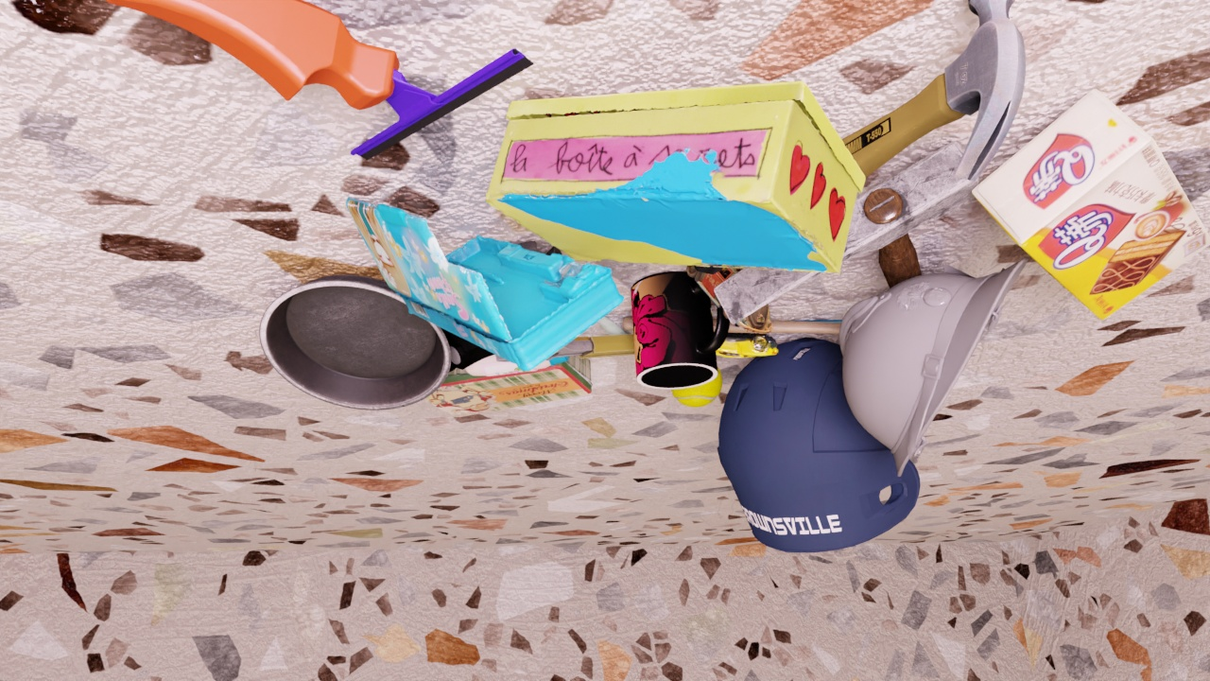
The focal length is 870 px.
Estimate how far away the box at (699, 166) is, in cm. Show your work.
Edge pixels: (496, 161), (864, 180)
True span ≈ 24.3 cm
Span in the image = sqrt((864 - 496)^2 + (180 - 161)^2) = 368 px
Depth = focal length * true span / span in the image = 870 * 24.3 / 368 = 57.4 cm
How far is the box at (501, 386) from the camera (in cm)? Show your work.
Edge pixels: (429, 398), (589, 375)
True span ≈ 20.1 cm
Span in the image = sqrt((589 - 429)^2 + (398 - 375)^2) = 162 px
Depth = focal length * true span / span in the image = 870 * 20.1 / 162 = 107.9 cm
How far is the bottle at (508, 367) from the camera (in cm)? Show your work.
Edge pixels: (466, 372), (593, 346)
True span ≈ 14.6 cm
Span in the image = sqrt((593 - 466)^2 + (372 - 346)^2) = 130 px
Depth = focal length * true span / span in the image = 870 * 14.6 / 130 = 97.7 cm
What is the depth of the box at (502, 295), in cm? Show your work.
Edge pixels: (354, 222), (623, 299)
True span ≈ 21.2 cm
Span in the image = sqrt((623 - 354)^2 + (299 - 222)^2) = 280 px
Depth = focal length * true span / span in the image = 870 * 21.2 / 280 = 65.9 cm
